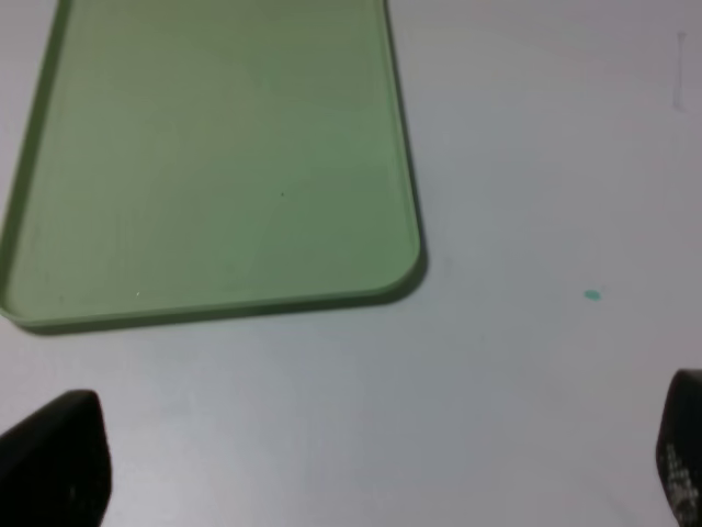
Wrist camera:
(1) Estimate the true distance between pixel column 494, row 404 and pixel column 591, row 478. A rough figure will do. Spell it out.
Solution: Six centimetres
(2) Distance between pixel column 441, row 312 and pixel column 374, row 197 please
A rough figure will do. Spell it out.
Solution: Nine centimetres
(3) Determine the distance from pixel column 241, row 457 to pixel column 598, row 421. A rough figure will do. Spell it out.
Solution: Nineteen centimetres
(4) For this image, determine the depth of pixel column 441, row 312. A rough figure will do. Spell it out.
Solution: Thirty-nine centimetres
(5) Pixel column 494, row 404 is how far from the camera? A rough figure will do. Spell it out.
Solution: Thirty-six centimetres
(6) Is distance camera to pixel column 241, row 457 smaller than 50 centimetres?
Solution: Yep
